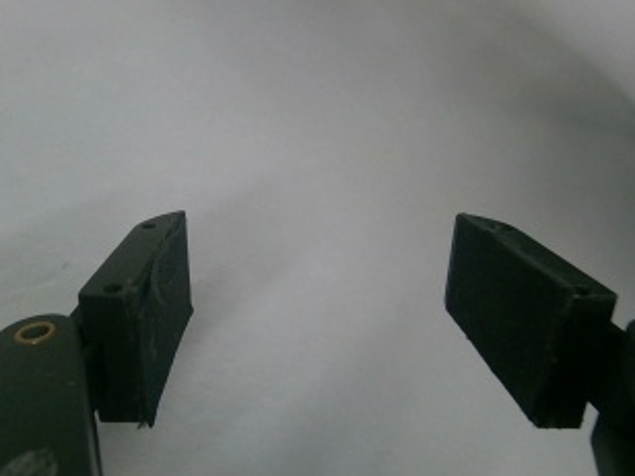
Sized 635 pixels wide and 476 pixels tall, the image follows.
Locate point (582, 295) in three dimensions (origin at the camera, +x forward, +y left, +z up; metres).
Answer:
(0.072, -0.040, -0.009)

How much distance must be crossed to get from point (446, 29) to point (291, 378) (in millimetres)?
220

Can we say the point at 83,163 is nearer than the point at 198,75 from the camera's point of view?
Yes

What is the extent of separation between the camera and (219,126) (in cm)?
16.3

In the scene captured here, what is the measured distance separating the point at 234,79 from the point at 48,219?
0.090 m

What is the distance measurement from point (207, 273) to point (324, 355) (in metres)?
0.048

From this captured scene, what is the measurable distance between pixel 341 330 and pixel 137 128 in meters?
0.099

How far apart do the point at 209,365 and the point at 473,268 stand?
7.9 cm

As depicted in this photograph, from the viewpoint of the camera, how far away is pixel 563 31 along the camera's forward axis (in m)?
0.338

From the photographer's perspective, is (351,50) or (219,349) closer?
(219,349)

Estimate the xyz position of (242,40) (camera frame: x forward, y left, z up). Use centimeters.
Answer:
(18.5, 3.2, 8.3)

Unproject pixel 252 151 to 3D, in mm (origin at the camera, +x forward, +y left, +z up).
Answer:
(167, 25, 33)

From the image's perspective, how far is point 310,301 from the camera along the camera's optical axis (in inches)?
6.11

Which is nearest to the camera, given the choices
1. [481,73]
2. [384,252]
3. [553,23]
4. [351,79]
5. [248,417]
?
[248,417]

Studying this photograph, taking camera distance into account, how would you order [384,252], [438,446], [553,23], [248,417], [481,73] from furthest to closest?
1. [553,23]
2. [481,73]
3. [384,252]
4. [438,446]
5. [248,417]

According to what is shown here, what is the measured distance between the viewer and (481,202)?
220mm

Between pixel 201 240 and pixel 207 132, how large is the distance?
0.138 feet

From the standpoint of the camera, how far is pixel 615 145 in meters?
0.308

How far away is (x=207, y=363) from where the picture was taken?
0.429 feet

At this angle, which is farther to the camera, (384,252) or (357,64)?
(357,64)

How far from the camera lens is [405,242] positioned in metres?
0.187

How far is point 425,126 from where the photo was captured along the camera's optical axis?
0.221m

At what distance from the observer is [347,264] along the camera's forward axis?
0.553ft
